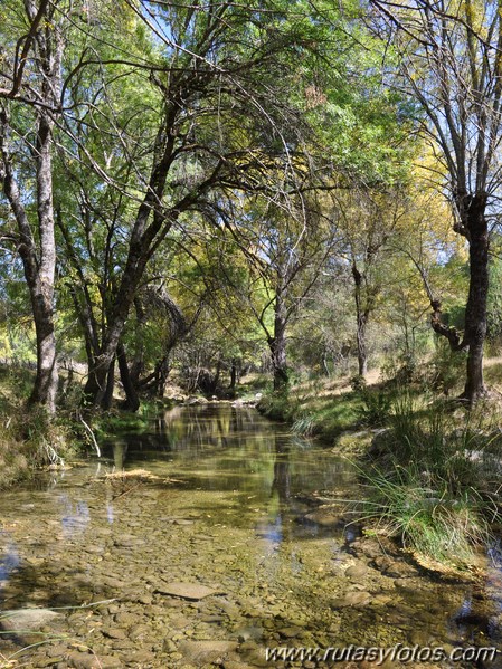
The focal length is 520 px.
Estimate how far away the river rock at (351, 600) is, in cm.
390.0
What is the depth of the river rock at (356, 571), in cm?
447.3
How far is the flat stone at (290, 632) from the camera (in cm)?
343.6
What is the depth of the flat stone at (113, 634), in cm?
337.1
